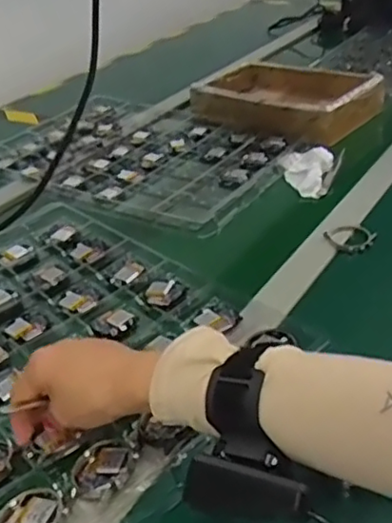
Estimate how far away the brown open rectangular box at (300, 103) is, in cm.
103.2
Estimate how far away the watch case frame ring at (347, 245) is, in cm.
68.4
